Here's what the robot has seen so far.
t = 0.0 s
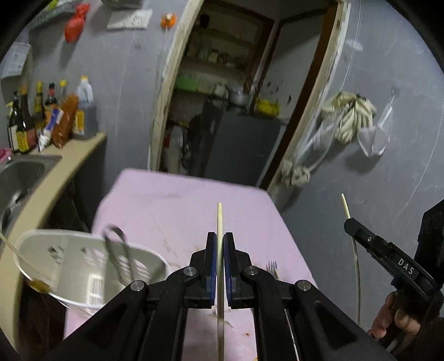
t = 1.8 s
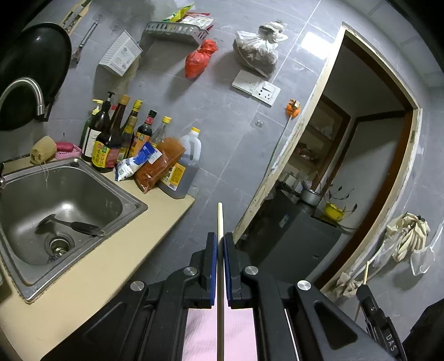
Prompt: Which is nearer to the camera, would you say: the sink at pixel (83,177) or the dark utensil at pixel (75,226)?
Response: dark utensil

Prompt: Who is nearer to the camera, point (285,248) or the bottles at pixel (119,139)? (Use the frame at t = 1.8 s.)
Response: bottles at pixel (119,139)

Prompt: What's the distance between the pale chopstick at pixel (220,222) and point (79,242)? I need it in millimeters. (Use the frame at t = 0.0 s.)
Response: 162

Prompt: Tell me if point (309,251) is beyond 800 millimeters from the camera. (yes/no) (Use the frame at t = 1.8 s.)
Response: yes

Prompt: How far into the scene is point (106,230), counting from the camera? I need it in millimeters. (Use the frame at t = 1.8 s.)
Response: 298

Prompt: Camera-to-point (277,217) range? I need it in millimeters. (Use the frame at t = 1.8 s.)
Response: 1260

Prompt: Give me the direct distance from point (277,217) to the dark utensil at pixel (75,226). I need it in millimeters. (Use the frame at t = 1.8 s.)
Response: 1253

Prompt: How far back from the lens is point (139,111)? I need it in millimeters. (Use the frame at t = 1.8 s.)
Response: 582

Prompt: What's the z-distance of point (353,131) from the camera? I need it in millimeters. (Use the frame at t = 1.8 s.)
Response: 1390

